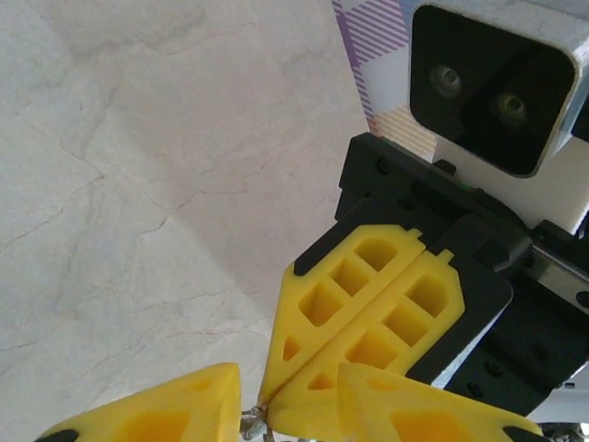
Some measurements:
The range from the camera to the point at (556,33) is 85 mm.
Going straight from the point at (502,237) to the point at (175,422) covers 103 mm.
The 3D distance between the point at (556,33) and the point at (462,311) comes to 68 mm.
